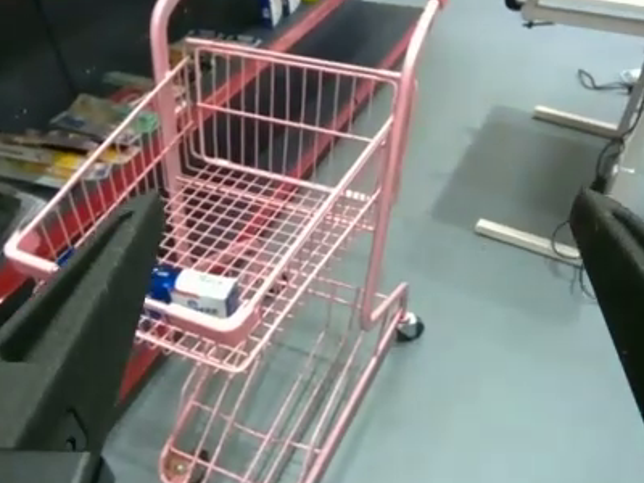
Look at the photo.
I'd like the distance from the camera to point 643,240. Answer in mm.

Looks like 105 millimetres.

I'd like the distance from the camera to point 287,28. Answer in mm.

Looks like 1423 millimetres.

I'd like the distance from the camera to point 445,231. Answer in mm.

Looks like 1612 millimetres.

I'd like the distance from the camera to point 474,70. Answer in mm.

Looks like 2196 millimetres.

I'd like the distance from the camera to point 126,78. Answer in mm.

Looks like 1286 millimetres.

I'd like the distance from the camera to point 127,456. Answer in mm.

Looks like 1154 millimetres.

